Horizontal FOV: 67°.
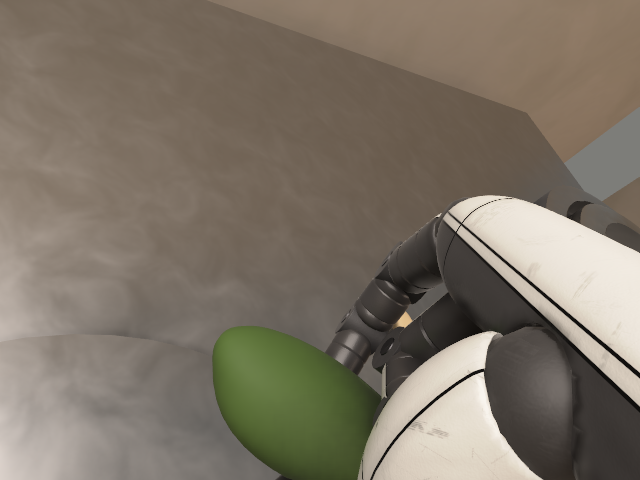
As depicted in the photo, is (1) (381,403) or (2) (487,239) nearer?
(2) (487,239)

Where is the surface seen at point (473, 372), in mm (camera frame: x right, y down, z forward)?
(31, 27, 99)

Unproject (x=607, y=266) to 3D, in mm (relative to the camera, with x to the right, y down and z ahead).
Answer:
(58, 5, 99)

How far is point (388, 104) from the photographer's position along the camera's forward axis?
3.400 ft

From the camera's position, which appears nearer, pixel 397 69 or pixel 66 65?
pixel 66 65

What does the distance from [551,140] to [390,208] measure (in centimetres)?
176.4

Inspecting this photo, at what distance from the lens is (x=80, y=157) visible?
0.517m

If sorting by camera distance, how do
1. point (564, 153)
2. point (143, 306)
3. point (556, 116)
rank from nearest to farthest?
point (143, 306) → point (556, 116) → point (564, 153)

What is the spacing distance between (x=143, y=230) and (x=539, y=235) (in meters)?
0.458

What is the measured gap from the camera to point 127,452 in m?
0.361

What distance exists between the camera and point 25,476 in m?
0.319

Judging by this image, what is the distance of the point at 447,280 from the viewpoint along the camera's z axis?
14.7cm

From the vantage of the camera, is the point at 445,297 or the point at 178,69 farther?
the point at 178,69

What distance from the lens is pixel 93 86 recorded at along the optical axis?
0.586 metres

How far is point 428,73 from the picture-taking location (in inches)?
58.70

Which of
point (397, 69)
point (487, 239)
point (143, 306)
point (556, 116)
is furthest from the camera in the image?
point (556, 116)

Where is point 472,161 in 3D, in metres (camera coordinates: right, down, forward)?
(0.351, -0.181, 1.120)

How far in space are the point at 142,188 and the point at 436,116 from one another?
2.649 feet

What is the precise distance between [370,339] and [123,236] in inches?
13.56

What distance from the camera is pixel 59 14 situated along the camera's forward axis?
2.043 feet

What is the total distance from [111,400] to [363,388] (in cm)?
25.6

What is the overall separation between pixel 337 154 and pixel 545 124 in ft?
5.294

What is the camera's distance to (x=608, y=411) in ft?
0.261
